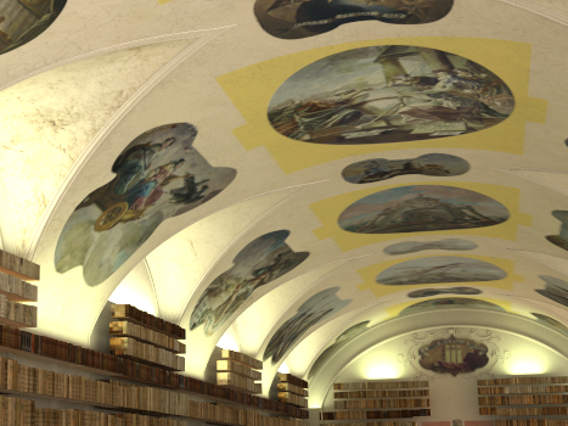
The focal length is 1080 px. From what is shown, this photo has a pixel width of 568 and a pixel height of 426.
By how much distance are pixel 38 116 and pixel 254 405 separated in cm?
1630

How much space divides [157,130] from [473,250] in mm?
14948

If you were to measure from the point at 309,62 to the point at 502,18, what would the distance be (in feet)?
9.39

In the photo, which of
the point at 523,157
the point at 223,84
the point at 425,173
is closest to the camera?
the point at 223,84

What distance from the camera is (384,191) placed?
22759mm

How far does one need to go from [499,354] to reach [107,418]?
78.0 ft

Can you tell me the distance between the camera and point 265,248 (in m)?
24.2

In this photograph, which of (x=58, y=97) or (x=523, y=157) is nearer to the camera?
(x=58, y=97)

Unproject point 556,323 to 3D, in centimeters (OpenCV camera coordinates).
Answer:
(925, 376, 3760)

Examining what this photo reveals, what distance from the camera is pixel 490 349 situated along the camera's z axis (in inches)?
1546

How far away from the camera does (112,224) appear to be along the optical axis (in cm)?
1756

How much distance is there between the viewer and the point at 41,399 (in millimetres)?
16651

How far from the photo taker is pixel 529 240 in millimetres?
26275

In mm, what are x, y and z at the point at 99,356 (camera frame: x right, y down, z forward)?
(-3074, 2380, 17735)

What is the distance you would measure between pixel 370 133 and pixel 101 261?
5105mm

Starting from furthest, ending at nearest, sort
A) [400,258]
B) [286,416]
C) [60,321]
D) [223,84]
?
[286,416] > [400,258] > [60,321] > [223,84]

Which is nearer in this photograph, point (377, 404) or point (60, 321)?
point (60, 321)

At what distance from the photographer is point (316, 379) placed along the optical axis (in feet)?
132

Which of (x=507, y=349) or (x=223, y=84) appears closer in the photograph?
(x=223, y=84)

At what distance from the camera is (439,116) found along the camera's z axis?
58.7ft

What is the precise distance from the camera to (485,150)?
19552 millimetres

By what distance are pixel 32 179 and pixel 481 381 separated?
25.9 meters

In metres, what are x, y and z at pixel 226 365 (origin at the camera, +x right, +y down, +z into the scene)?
(-1.43, 3.81, 26.82)
